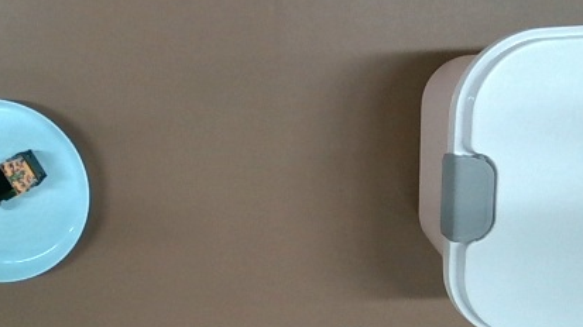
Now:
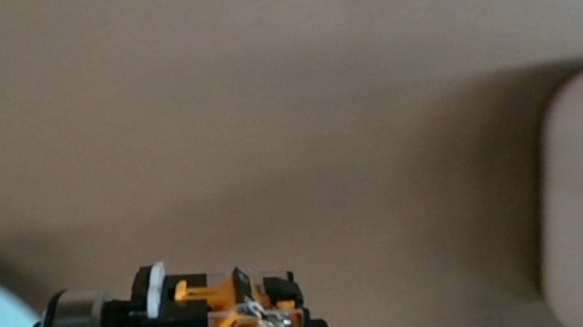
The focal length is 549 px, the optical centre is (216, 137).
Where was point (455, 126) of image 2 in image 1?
[352, 83]
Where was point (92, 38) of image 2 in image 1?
[118, 9]
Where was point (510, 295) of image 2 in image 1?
[397, 213]
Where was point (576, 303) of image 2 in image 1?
[424, 216]
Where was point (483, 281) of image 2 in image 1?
[373, 197]
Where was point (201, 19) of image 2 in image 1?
[178, 2]
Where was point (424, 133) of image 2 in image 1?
[327, 85]
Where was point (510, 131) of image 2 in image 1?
[400, 93]
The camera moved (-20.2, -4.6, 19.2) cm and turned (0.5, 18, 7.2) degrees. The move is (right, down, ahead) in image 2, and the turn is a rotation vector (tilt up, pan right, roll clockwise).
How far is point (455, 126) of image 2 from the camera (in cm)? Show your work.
Match in image 1: (352, 83)
Lens distortion: small
Without the rotation = (352, 83) rotated by (-0.5, -18, -7.2) degrees = (170, 84)
Parallax in x = 170 - 455 = -285 px
Pixels from centre = 170 - 216 = -46 px
Depth = (focal length · move right - pixels from centre · move ahead) / parallax = (549 · (-20.2) - (-46) · 19.2) / (-285) = (-11089.8 - (-883.2)) / (-285) = -10206.6 / (-285) = 35.8 cm
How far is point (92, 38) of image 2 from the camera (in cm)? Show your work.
Match in image 1: (118, 9)
Lens distortion: small
Without the rotation = (118, 9) rotated by (-0.5, -18, -7.2) degrees = (-94, 26)
Parallax in x = -94 - 92 = -186 px
Pixels from centre = -94 - 216 = -310 px
Depth = (focal length · move right - pixels from centre · move ahead) / parallax = (549 · (-20.2) - (-310) · 19.2) / (-186) = (-11089.8 - (-5952)) / (-186) = -5137.8 / (-186) = 27.6 cm
